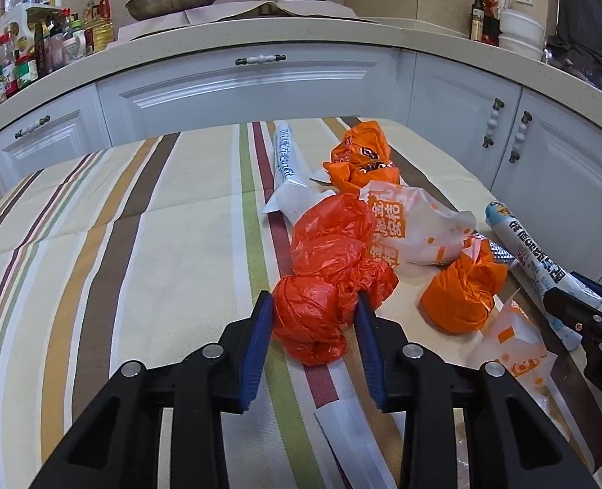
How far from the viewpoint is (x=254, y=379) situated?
0.081 meters

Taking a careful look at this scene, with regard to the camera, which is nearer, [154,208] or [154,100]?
[154,208]

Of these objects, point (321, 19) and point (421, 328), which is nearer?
point (421, 328)

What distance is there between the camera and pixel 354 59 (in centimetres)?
60.4

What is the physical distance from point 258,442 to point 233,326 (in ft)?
0.204

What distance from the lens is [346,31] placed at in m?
0.529

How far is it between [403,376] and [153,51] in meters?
0.655

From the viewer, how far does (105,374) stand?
0.120 meters

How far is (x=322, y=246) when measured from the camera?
0.137 m

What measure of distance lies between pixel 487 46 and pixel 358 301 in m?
0.605

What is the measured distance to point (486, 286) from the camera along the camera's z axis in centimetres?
13.1

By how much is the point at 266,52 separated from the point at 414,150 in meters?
0.440

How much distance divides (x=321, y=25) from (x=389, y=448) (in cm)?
73.1

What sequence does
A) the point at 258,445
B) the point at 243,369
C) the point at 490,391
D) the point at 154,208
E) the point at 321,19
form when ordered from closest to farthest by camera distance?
the point at 490,391 → the point at 243,369 → the point at 258,445 → the point at 154,208 → the point at 321,19

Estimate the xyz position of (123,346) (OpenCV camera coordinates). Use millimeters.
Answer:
(-108, 63, 135)

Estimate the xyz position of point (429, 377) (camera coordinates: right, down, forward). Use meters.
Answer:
(0.035, 0.038, 0.065)

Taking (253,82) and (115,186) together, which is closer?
(115,186)

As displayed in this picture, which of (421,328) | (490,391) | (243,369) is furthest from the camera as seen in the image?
(421,328)

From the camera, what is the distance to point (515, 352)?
0.093 metres

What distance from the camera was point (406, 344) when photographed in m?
0.083

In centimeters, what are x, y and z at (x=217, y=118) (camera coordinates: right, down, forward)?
(-20.1, -29.6, 59.2)

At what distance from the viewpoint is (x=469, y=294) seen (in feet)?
0.399

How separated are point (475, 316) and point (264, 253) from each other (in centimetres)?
14.0
